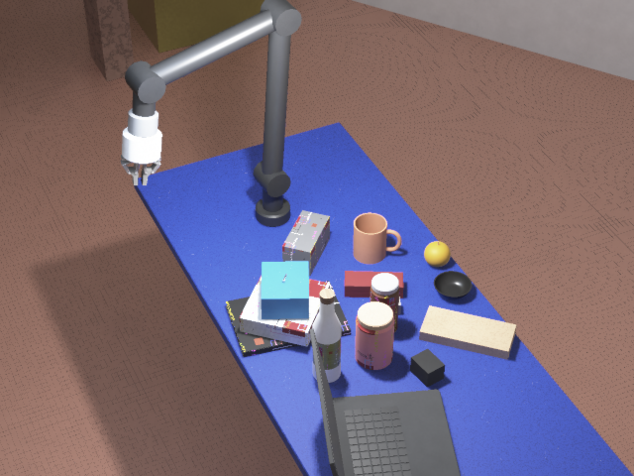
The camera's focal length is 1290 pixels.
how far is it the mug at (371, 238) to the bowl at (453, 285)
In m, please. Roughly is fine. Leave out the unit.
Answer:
0.2
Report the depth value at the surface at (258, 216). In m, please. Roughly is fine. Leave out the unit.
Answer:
3.1
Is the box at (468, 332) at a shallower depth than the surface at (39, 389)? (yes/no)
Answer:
yes
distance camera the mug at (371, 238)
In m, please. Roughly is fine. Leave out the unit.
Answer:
3.0
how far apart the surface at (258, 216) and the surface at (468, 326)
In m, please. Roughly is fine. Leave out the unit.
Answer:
0.6
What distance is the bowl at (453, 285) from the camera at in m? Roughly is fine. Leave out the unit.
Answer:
3.0
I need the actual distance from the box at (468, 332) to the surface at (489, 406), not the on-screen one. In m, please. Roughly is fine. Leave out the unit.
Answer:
0.2
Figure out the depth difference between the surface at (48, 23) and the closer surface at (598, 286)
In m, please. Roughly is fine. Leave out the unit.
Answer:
1.2
